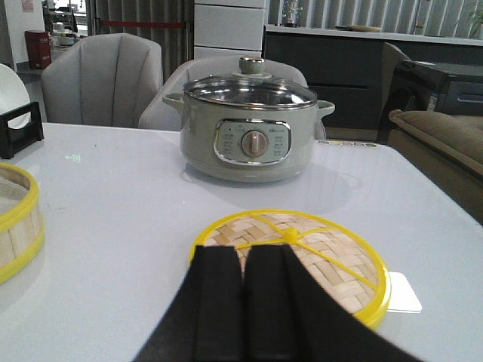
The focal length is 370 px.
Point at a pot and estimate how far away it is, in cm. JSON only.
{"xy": [250, 124], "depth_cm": 56.3}
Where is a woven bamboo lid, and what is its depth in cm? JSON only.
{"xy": [344, 264], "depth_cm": 39.3}
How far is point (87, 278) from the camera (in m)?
0.392
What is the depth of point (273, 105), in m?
0.568
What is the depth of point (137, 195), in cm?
57.2
